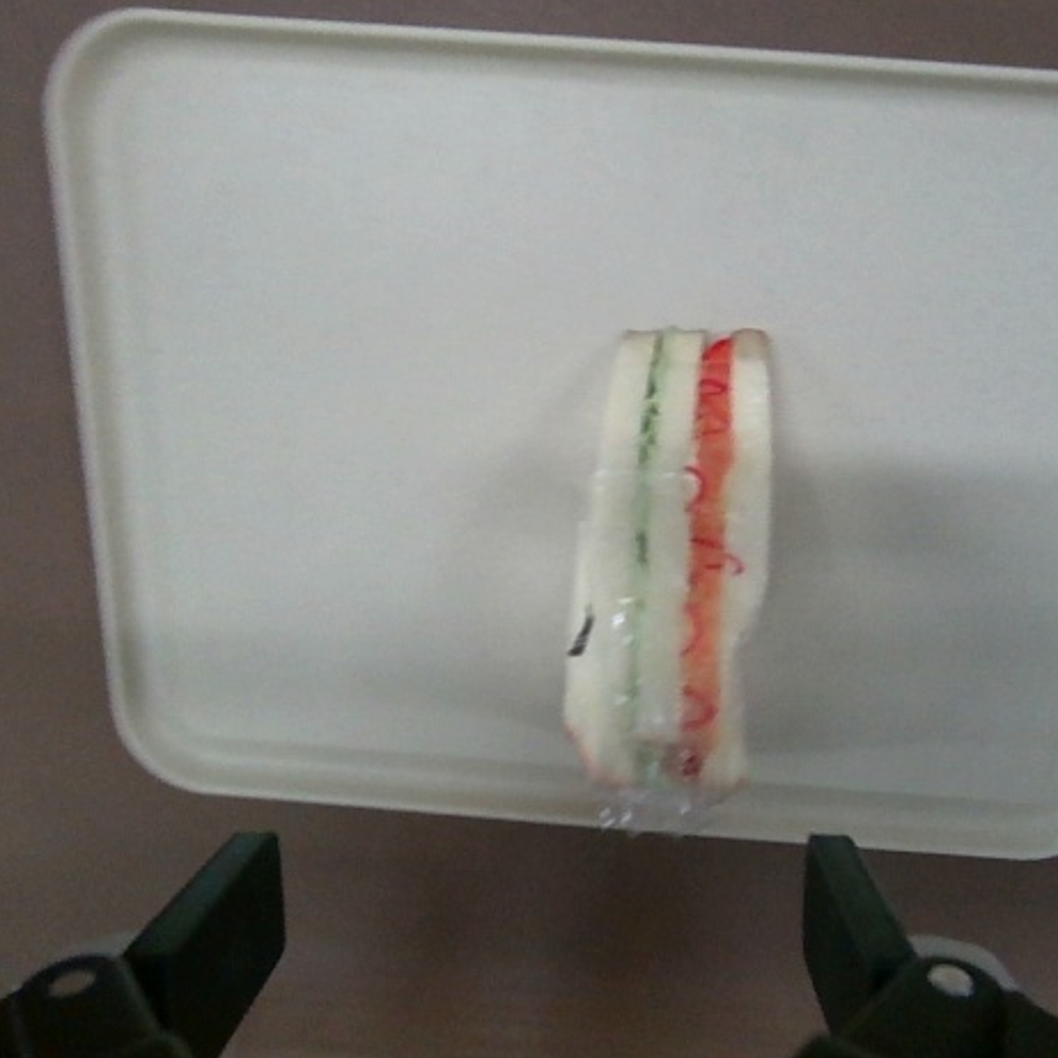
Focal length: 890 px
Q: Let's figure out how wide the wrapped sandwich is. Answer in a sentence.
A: The estimated width of the wrapped sandwich is 5.4 cm.
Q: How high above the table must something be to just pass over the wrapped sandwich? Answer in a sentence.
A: Measured up from the table, the highest point of the wrapped sandwich is at 10.2 cm.
